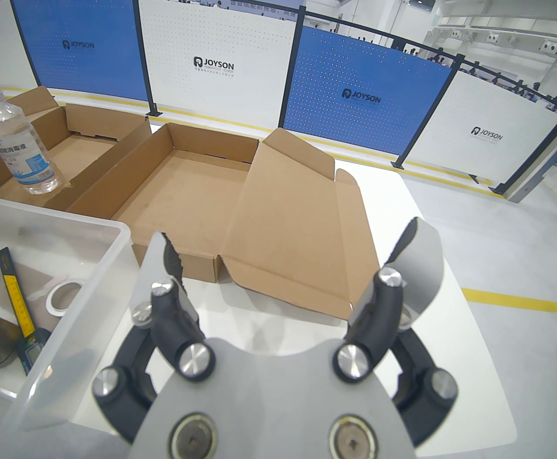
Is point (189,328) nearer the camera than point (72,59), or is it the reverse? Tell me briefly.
Of the two, point (189,328) and point (72,59), the one nearest the camera is point (189,328).
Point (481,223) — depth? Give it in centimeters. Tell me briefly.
Looking through the camera, point (481,223) is about 186.9 centimeters away.
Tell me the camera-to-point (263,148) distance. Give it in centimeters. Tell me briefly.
The camera is separated from point (263,148) by 44.8 centimeters.
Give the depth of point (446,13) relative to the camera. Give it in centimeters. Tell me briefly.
The range from the camera to point (446,13) is 242.8 centimeters.
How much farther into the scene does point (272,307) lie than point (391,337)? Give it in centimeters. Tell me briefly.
Behind point (391,337), at a greater camera distance, sits point (272,307), by 22.0 centimeters.
